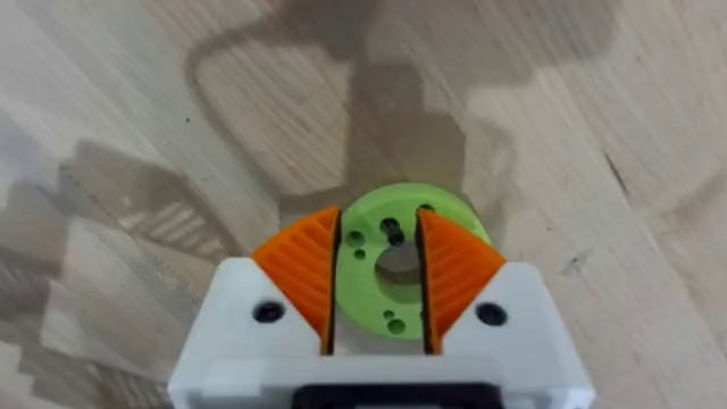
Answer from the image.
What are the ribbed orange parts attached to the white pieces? Gripper fingers
Estimate how far from the lens pixel (319,298) is. No need to be exact. Tell me briefly. The depth is 13 cm.
please estimate depth for pixel (676,332)
No need to be exact. Tell me briefly. Around 26 cm.
Can you estimate how far the wooden worktop at pixel (135,102) is from pixel (705,66)? No need to be exact. Tell me briefly. Straight line: 28 cm.
Has the wooden worktop at pixel (135,102) got more than 11 cm of space between it and the camera? (yes/no) yes
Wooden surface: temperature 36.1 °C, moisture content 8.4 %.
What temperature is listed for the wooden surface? The wooden surface is listed at 36.1 °C.
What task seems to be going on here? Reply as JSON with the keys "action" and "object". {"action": "grasping or positioning", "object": "green disc with holes"}
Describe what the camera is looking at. The view looks down at a pale wooden surface with shadows falling across it. A gripper with white and orange fingers reaches in from the bottom edge. Between its fingertips is a round, flat piece with holes in it.
